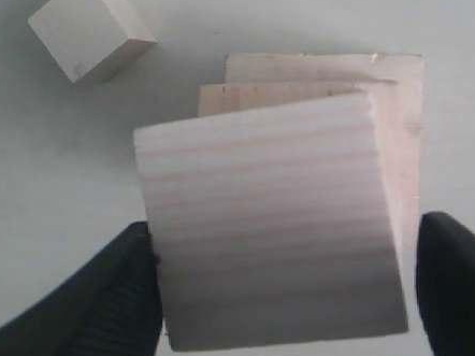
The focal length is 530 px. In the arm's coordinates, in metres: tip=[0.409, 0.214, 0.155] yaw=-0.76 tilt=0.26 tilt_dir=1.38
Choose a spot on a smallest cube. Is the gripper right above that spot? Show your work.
Smallest cube: at (87, 27)
Spot straight below the gripper: (288, 258)
Offset right in the image ≈ -0.120 m
Offset up in the image ≈ 0.053 m
Image right, in the arm's axes = (cos(yaw), sin(yaw)) = (cos(-0.76), sin(-0.76)) = (0.725, -0.689)
Image up, in the arm's axes = (-sin(yaw), cos(yaw)) = (0.689, 0.725)
Move = offset right · image right + offset up · image up = -0.120 · (0.725, -0.689) + 0.053 · (0.689, 0.725) = (-0.050, 0.121) m
Goal = tip + move = (0.409, 0.214) + (-0.050, 0.121) = (0.359, 0.335) m
Length of the move = √((-0.050)² + 0.121²) = 0.131 m
Lined up (within 0.02 m)? 0.131 ≥ 0.02, so no
